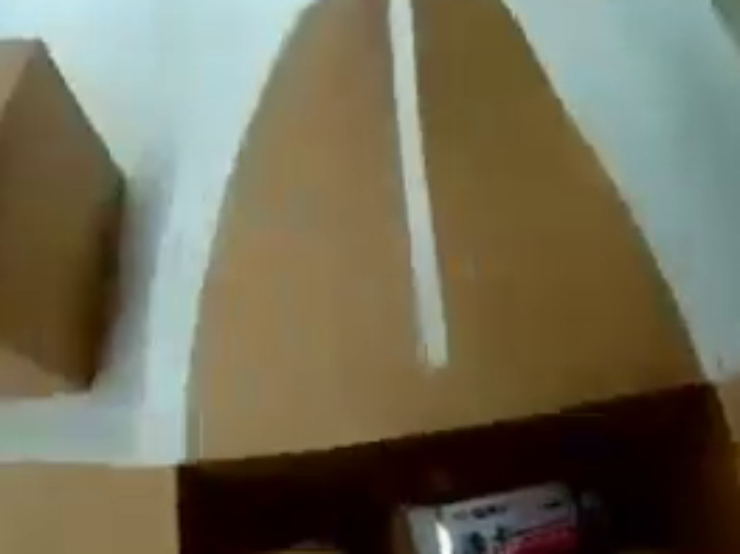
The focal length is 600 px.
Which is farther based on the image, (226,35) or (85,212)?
(226,35)

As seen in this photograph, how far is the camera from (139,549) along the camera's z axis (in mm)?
87

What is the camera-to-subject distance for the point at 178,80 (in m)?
0.268

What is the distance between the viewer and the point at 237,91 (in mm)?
257

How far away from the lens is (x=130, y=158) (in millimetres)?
247

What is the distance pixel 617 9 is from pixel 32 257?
282mm

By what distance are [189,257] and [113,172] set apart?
0.054 metres

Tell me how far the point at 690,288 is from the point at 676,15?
16.6 centimetres

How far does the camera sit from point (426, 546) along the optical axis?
0.371 feet

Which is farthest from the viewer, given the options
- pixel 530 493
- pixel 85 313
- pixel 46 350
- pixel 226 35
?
pixel 226 35

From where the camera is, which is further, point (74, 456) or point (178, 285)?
point (178, 285)

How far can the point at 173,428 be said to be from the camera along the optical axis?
0.605 feet

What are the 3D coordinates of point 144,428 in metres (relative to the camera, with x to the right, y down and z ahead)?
(-0.077, 0.050, 0.186)

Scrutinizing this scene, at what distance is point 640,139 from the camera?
0.219 m

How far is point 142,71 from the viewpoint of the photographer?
27.7 centimetres

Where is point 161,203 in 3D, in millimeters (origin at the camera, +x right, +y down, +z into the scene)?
(-86, -29, 231)

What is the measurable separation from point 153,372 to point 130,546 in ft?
0.374
